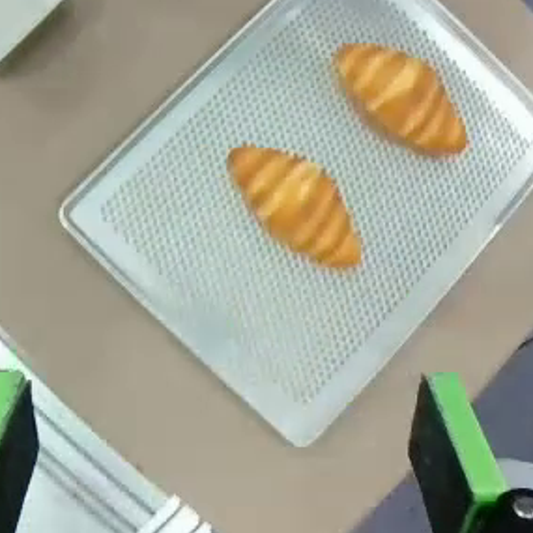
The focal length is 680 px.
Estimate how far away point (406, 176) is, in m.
0.62
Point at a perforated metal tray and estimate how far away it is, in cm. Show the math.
Pixel: (294, 331)
Opposite edges: (204, 66), (438, 300)
Apparent size = sqrt((438 - 204)^2 + (300 - 66)^2) = 331 px
Physical size ≈ 30.6 cm
Depth = focal length * physical size / apparent size = 680 * 30.6 / 331 = 62.9 cm
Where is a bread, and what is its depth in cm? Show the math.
Pixel: (290, 195)
Opposite edges: (260, 148), (340, 267)
Apparent size = sqrt((340 - 260)^2 + (267 - 148)^2) = 143 px
Physical size ≈ 12.4 cm
Depth = focal length * physical size / apparent size = 680 * 12.4 / 143 = 59.0 cm
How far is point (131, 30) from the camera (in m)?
0.62
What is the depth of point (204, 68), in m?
0.61
